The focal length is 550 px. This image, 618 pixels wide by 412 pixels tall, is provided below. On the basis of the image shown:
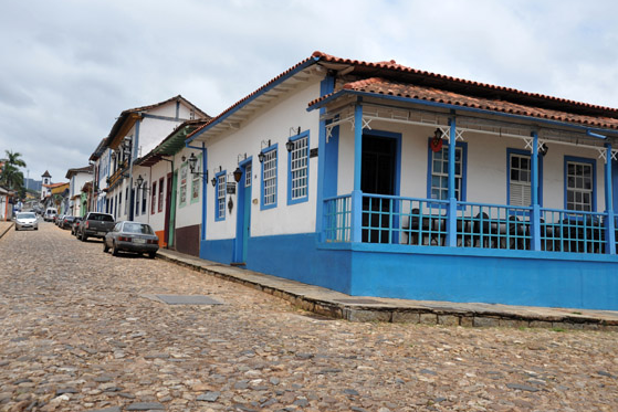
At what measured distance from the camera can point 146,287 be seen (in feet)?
34.8

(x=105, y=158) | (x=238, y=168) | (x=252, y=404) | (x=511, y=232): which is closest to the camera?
(x=252, y=404)

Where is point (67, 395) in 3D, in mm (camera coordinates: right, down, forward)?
(-1695, 1337, 3863)

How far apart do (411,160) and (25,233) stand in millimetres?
27269

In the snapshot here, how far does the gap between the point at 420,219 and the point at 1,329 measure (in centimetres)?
671

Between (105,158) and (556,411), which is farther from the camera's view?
(105,158)

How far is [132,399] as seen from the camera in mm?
3893

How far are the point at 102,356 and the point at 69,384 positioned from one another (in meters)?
0.94

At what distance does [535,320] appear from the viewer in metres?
8.63

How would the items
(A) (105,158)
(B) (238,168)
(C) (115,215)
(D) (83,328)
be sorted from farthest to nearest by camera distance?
(A) (105,158)
(C) (115,215)
(B) (238,168)
(D) (83,328)

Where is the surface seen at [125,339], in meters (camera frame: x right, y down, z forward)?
(-1.93, 1.41, 5.79)

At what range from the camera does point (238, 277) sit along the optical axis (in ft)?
39.9

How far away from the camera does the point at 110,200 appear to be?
134 feet

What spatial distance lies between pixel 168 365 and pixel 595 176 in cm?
1191

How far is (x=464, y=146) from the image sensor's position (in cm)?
1187

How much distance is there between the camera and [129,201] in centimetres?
3004

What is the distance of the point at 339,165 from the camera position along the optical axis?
10887 mm

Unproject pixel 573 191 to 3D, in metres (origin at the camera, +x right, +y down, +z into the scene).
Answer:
(6.26, -0.34, 13.11)

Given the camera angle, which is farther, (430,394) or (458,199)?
(458,199)

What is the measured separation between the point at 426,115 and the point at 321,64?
221cm

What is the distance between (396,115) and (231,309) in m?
4.64

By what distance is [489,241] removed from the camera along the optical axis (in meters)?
10.7

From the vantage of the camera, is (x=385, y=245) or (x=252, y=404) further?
(x=385, y=245)
